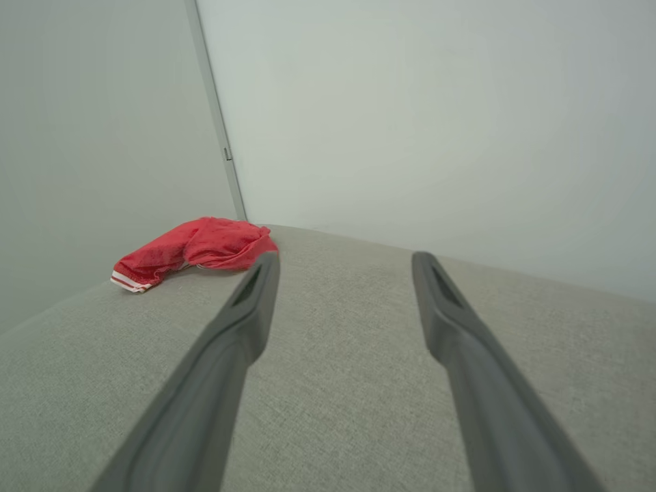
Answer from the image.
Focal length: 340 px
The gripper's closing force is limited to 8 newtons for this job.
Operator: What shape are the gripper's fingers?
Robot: Long, narrow and slightly bent
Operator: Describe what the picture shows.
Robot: A crumpled red garment with white stripes at one end lies on a grey fabric-like surface near pale walls, with two grey gripper fingers in the foreground.
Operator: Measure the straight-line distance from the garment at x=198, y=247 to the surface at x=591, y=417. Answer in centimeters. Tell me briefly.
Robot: Best guess: 45.1 centimeters.
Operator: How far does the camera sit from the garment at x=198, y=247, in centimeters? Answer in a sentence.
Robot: It's 46.2 centimeters away.
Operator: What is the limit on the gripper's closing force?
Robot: The closing force is limited to 8 newtons.
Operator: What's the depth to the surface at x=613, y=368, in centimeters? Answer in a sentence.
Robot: The surface at x=613, y=368 sits about 24.8 centimeters away.
